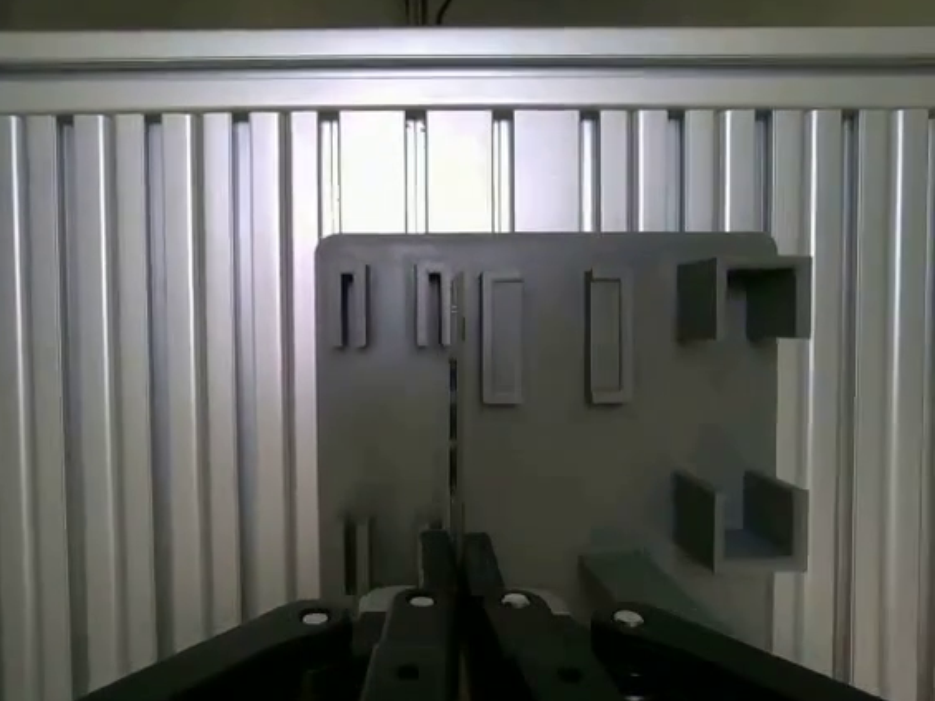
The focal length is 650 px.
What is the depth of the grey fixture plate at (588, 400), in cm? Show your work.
Physical size ≈ 20.4 cm
Edges: (320, 438), (773, 438)
Size in the image = 773 - 320 = 453 px
Depth = focal length × physical size / size in the image = 650 × 20.4 / 453 = 29.3 cm
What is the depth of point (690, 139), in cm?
29.6
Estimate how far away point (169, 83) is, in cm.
29.2
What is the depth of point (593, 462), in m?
0.290
